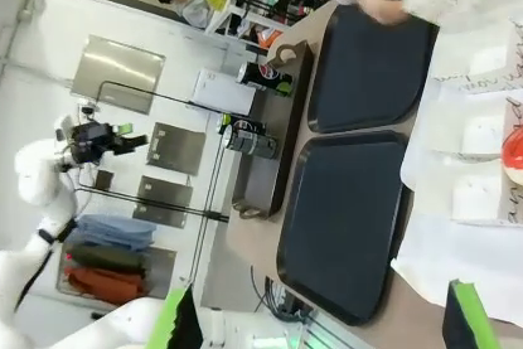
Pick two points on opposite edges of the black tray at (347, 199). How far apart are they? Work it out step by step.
Physical size ≈ 25.8 cm
Opposite edges: (323, 308), (362, 133)
Apparent size = √((362 − 323)² + (308 − 133)²) = 179 px
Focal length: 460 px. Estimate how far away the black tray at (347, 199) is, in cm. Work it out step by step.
Depth = focal length × physical size / apparent size = 460 × 25.8 / 179 = 66.3 cm
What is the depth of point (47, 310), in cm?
367.5
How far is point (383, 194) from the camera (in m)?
0.569
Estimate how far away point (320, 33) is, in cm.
87.4
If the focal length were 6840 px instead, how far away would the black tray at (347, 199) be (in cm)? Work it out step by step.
Depth = focal length × physical size / apparent size = 6840 × 25.8 / 179 = 985.9 cm
